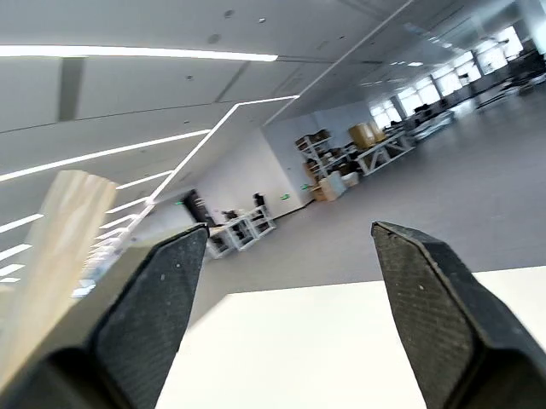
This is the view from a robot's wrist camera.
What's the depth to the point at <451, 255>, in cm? The camera is 6.6 centimeters from the point at <451, 255>.
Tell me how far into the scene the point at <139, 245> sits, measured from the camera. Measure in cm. The point at <139, 245> sits about 6.9 centimeters away.
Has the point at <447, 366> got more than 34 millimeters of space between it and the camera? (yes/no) yes
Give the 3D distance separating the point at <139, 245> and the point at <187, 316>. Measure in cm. roughly 2.9 centimeters
